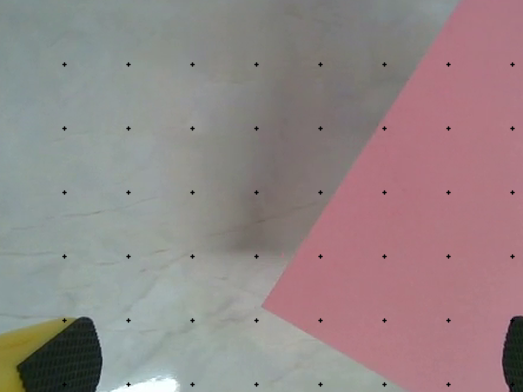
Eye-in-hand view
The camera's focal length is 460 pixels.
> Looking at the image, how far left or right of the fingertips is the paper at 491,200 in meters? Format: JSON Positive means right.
{"right_m": 0.080}
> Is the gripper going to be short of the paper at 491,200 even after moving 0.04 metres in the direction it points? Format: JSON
{"estimate": true}
